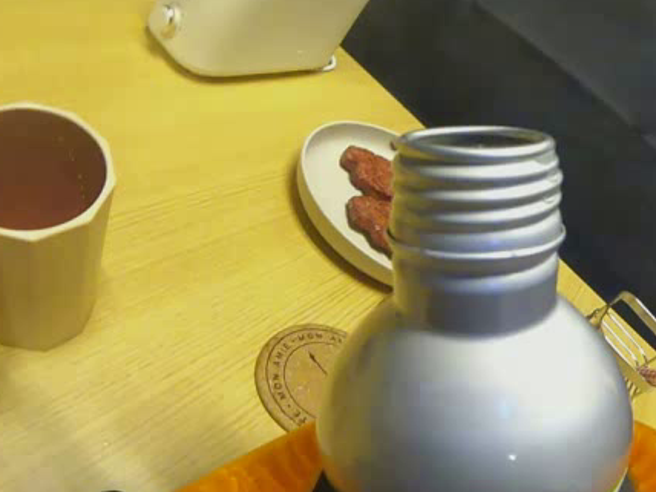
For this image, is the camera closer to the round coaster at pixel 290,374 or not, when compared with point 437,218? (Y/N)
N.
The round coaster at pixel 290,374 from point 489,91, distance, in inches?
Just about 20.6 in.
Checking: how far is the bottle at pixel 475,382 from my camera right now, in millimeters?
About 76 mm.
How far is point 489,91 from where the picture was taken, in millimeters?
About 623 mm.
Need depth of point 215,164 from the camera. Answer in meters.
It's 0.408 m away.
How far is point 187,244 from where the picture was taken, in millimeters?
The camera is 338 mm from point 187,244.
